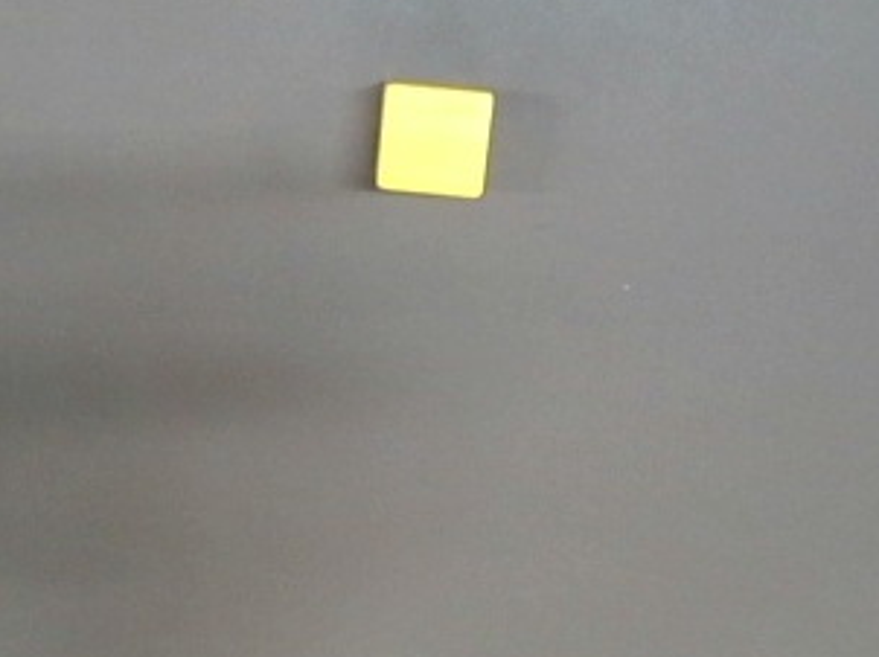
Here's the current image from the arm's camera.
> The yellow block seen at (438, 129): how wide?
About 5.0 cm, judging by the image.
